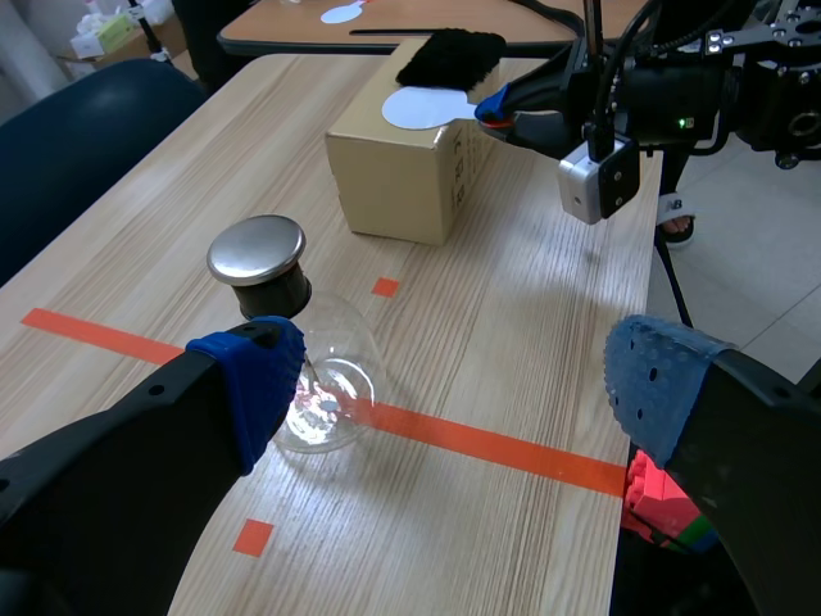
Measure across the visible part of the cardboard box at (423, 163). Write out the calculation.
True size ~ 13.9 cm
Edge pixels: (349, 105), (469, 199)
Size in pixels = sqrt((469 - 349)**2 + (199 - 105)**2) = 152 px
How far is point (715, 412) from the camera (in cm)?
8.8
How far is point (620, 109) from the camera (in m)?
0.321
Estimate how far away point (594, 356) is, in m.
0.362
